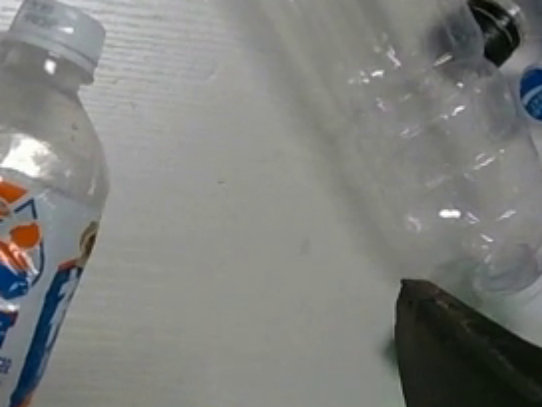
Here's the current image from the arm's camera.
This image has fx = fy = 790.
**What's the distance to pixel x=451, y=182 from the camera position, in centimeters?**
About 37.0 centimeters.

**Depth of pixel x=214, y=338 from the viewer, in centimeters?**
Estimated at 32.3 centimeters.

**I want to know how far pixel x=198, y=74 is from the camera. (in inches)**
The depth is 12.4 inches.

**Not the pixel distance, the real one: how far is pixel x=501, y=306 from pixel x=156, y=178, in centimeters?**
15.9 centimeters or so.

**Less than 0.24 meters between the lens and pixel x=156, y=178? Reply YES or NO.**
NO

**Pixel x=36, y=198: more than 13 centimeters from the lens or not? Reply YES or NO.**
YES

